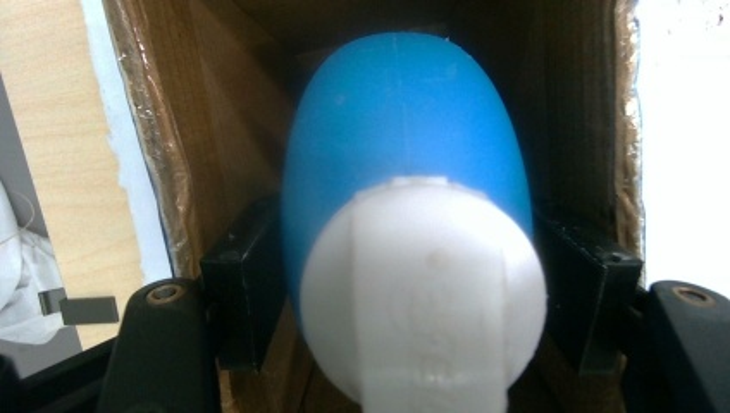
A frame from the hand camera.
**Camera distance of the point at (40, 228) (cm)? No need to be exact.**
~99cm

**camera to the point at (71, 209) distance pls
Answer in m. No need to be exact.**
~0.28m

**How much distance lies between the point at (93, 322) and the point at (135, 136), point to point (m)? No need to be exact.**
~0.16m

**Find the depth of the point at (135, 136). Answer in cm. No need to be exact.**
~25cm

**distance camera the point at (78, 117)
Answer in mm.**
~266mm

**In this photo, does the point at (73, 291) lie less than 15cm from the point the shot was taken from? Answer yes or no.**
no

